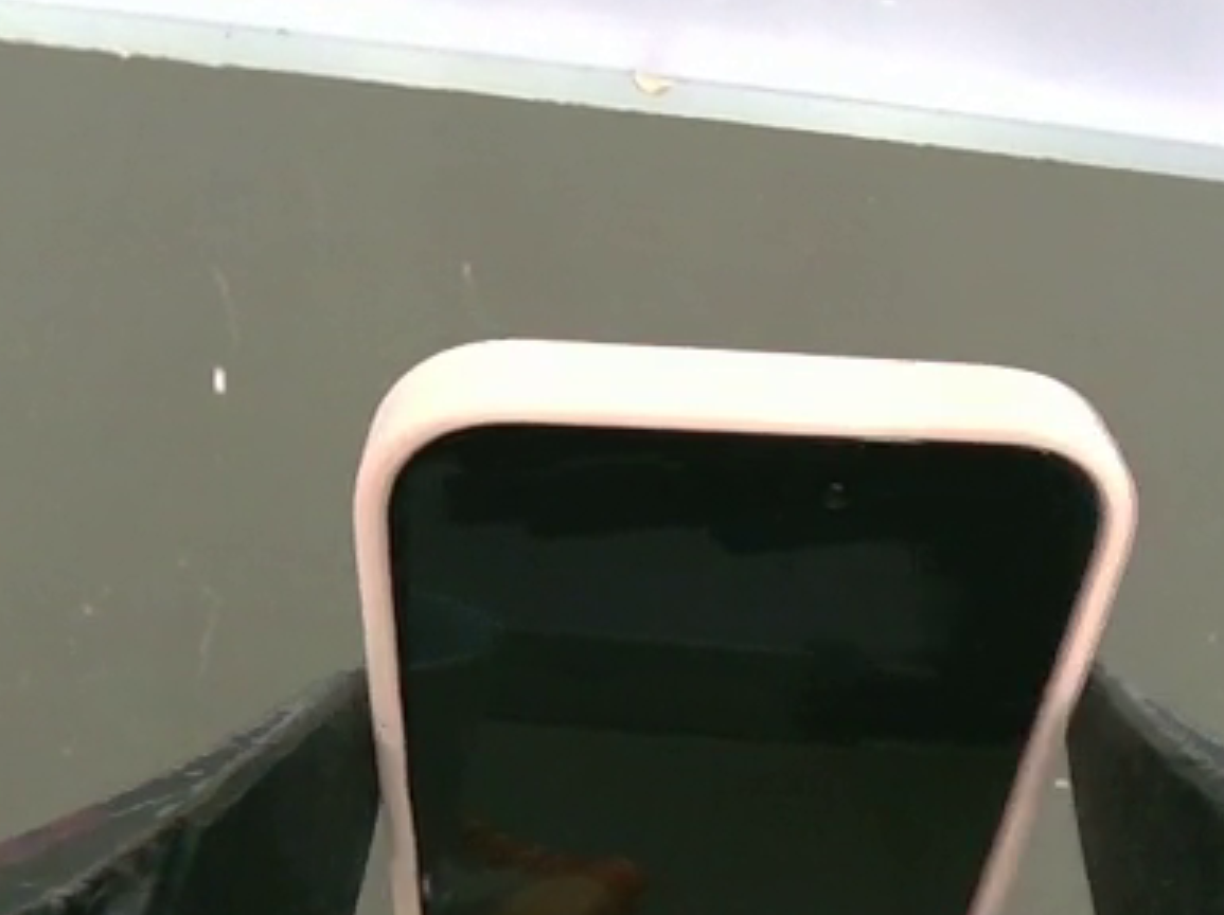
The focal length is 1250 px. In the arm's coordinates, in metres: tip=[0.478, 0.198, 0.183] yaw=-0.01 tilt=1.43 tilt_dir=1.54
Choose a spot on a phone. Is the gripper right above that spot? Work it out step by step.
Phone: at (739, 627)
Where the gripper would land: (731, 703)
Gap right in the picture: about -0.003 m
Gap up in the picture: about -0.002 m
Picture right, in the arm's axes = (cos(yaw), sin(yaw)) = (cos(-0.01), sin(-0.01)) = (1.000, -0.010)
Picture up, in the arm's axes = (-sin(yaw), cos(yaw)) = (0.010, 1.000)
Move = gap right * picture right + gap up * picture up = -0.003 * (1.000, -0.010) + (-0.002) * (0.010, 1.000) = (-0.003, -0.002) m
Goal = tip + move = (0.478, 0.198) + (-0.003, -0.002) = (0.475, 0.196) m
Distance to move = sqrt((-0.003)^2 + (-0.002)^2) = 0.004 m
Lined up (within 0.02 m)? 0.004 < 0.02, so yes
